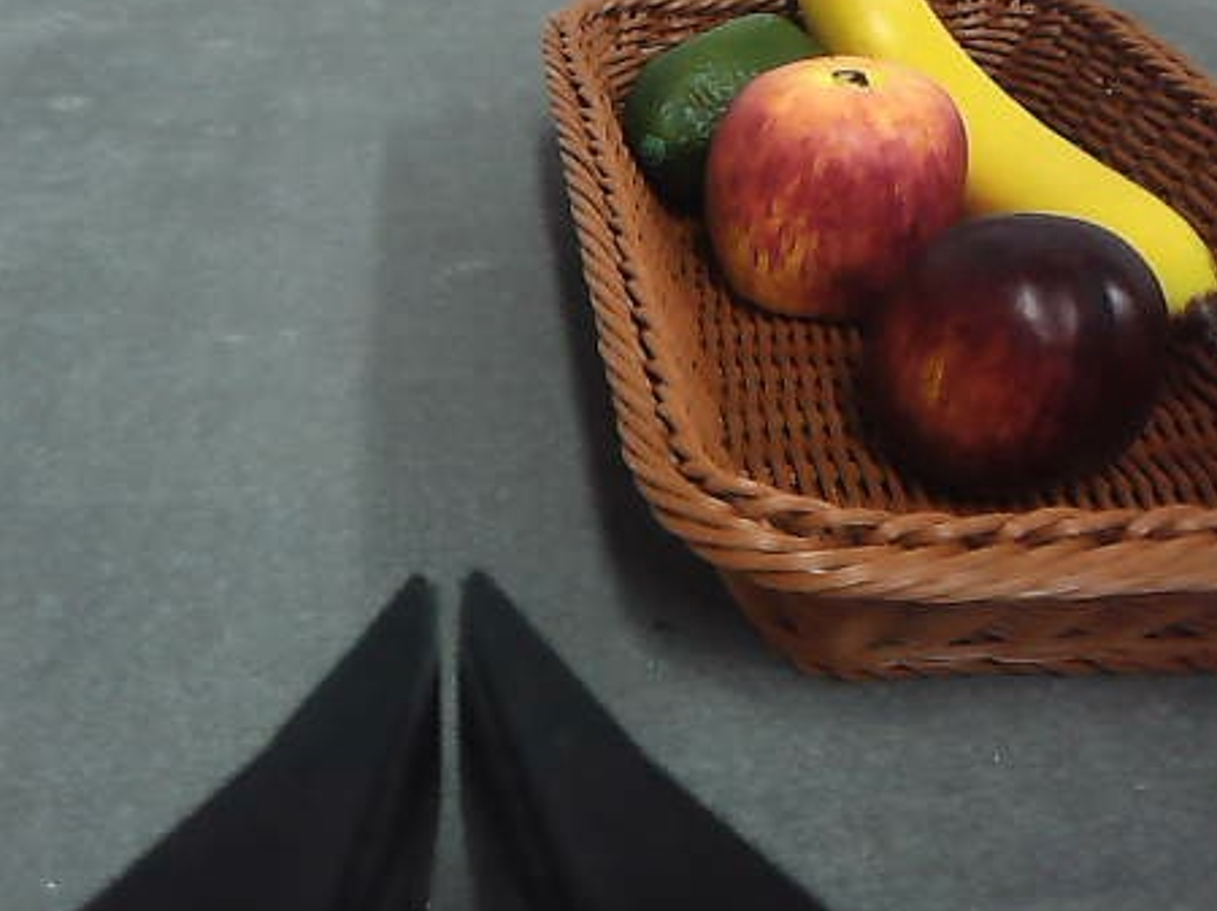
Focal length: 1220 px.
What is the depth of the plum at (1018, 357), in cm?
26.9
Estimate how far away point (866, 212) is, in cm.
32.0
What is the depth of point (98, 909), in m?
0.071
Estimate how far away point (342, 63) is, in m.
0.560
